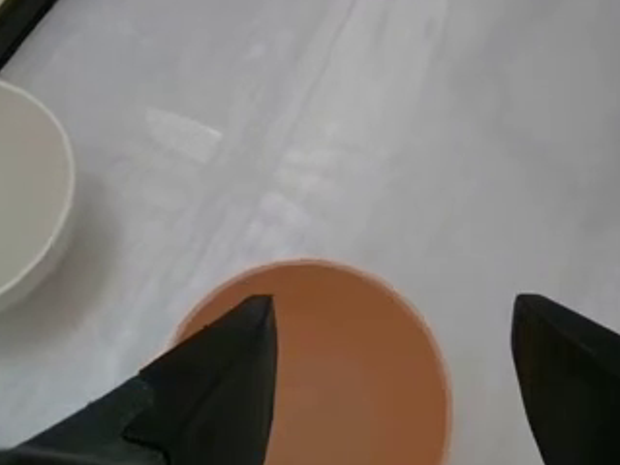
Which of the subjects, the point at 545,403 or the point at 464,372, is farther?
the point at 464,372

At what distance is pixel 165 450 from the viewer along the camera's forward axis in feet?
0.196

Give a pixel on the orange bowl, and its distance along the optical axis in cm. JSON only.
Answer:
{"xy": [361, 376], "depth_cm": 37.5}

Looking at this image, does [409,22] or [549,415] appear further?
[409,22]

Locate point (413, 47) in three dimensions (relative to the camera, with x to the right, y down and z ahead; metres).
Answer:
(0.084, -0.150, 0.502)

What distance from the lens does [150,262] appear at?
0.415m

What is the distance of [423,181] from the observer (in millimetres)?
453

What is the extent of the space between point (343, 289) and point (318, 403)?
0.229 ft

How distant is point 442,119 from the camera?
18.76 inches

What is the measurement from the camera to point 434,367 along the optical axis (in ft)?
1.117

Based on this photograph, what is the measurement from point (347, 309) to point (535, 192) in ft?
0.603

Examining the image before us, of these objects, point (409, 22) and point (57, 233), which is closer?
point (57, 233)

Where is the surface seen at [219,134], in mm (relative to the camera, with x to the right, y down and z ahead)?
(-65, -71, 458)

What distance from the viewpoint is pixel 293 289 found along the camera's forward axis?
0.369 m

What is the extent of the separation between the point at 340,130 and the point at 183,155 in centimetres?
11.6

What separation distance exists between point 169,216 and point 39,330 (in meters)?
0.107

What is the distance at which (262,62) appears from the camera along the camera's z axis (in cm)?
48.6

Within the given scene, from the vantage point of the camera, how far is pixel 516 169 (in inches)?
18.23
